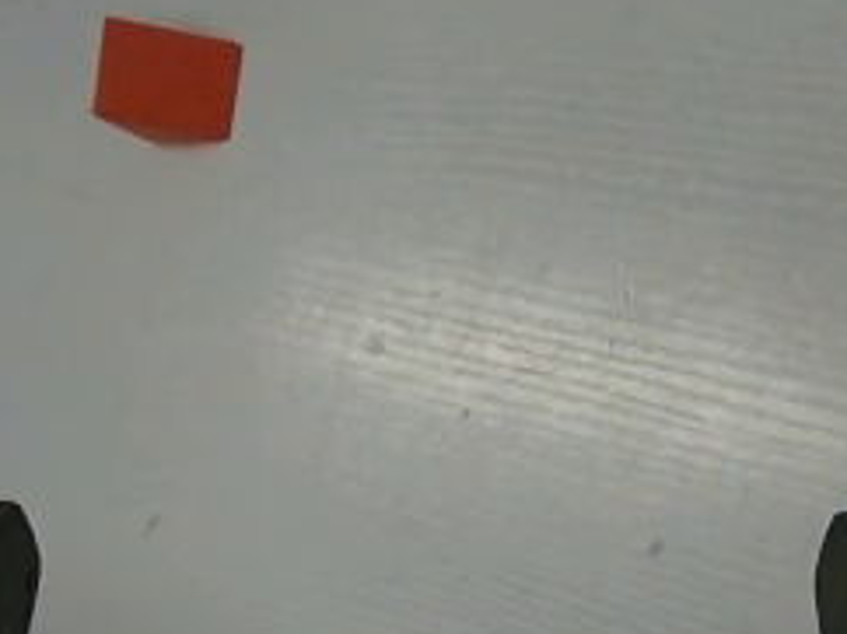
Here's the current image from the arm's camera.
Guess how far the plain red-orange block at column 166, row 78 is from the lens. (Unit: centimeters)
Its depth is about 39.1 centimeters.
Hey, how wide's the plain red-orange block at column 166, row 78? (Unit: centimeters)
3.8 centimeters
